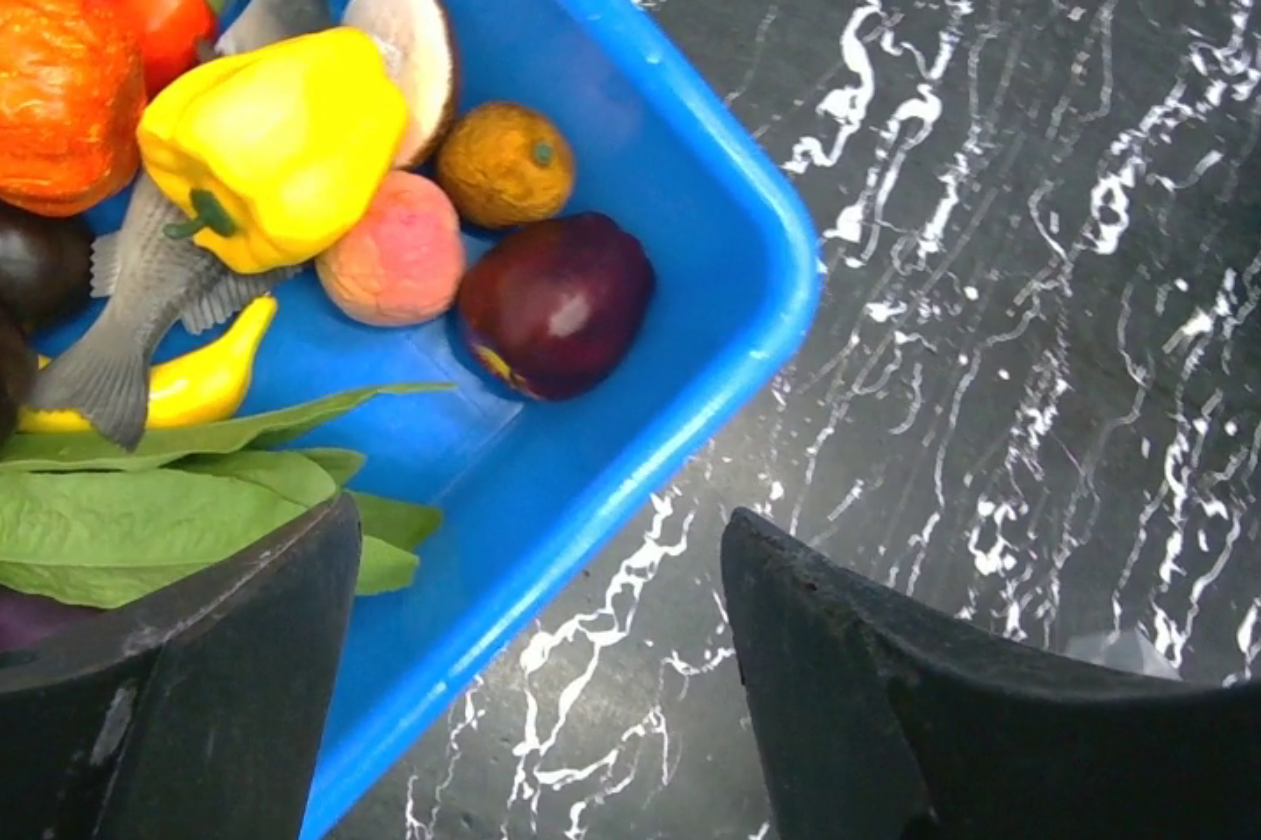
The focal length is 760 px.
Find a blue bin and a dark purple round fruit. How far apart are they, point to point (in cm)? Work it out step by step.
Blue bin: at (536, 473), depth: about 30.0 cm
Dark purple round fruit: at (557, 289), depth: about 29.2 cm
Offset across the image: about 7.2 cm
Depth offset = 30.0 - 29.2 = 0.8 cm
Total distance = sqrt(offset across the image^2 + depth offset^2) = sqrt(7.2^2 + 0.8^2) = 7.2 cm
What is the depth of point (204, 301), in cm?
31.1
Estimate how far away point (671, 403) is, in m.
0.253
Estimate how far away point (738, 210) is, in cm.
25.6
